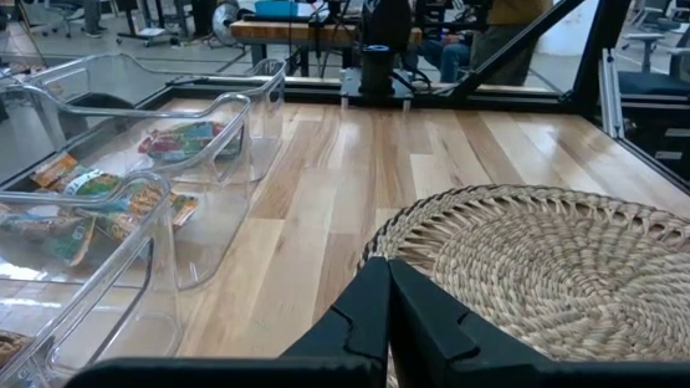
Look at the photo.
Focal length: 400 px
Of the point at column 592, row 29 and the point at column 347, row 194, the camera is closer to the point at column 347, row 194.
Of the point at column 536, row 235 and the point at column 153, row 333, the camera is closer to the point at column 153, row 333.
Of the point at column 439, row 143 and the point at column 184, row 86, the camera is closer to the point at column 439, row 143.
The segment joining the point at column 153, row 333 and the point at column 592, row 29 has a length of 74.6 cm.
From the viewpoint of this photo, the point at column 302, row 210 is 41.1 cm away.
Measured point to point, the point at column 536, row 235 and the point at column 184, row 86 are 67.5 cm apart.
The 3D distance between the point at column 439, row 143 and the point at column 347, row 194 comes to 20.1 cm.
